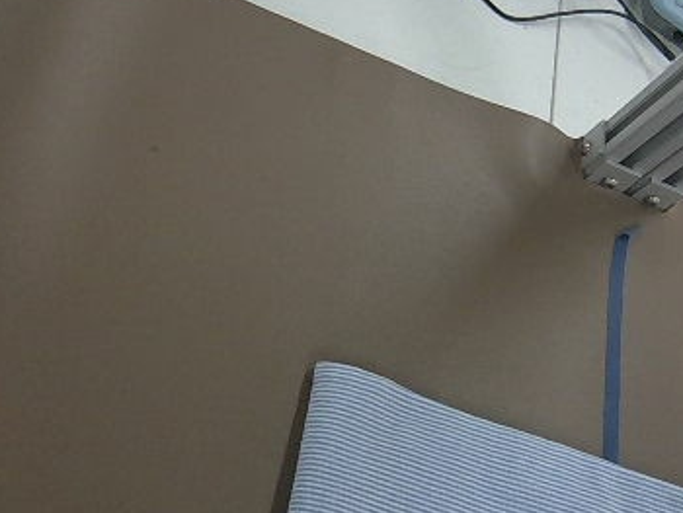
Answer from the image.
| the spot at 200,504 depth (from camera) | 0.391m |
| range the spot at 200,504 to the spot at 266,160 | 0.180m |
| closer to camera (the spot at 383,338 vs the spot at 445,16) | The spot at 383,338 |
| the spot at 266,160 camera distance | 0.477m |
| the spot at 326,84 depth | 0.513m |
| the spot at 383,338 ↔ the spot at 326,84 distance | 0.152m |
